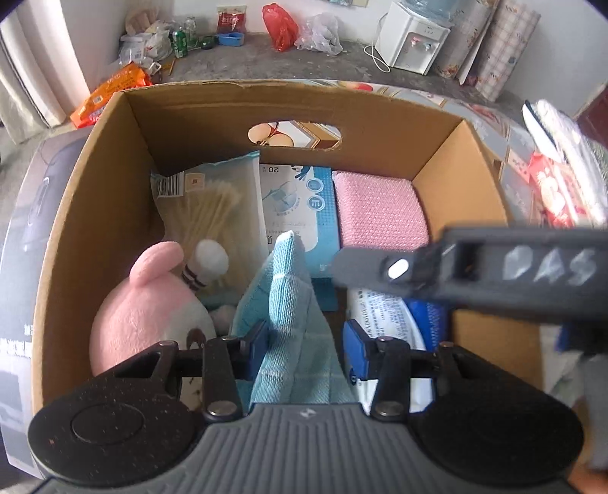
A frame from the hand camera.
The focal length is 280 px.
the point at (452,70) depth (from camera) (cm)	128.4
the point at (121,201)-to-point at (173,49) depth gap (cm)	82.7
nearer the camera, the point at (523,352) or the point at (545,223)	point at (523,352)
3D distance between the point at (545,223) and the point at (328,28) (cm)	142.7
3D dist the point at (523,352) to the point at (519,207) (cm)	31.0
